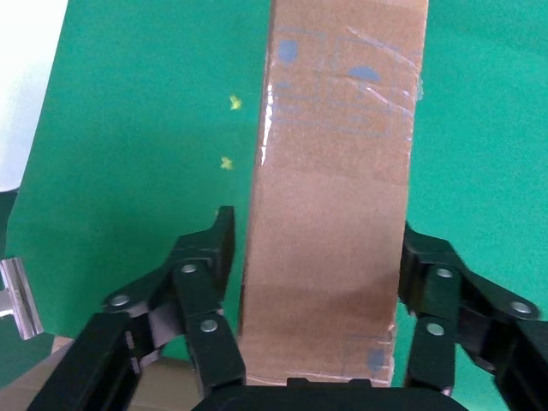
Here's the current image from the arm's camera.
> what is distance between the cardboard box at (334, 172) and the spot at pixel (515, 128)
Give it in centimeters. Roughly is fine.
36
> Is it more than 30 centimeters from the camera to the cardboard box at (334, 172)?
No.
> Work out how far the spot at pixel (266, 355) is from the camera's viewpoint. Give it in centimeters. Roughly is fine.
12
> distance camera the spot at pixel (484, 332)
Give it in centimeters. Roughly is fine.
11
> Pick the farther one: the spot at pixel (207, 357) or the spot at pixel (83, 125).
spot at pixel (83, 125)
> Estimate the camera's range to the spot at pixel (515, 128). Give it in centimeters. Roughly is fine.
38
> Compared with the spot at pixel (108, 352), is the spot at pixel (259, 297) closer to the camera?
No.
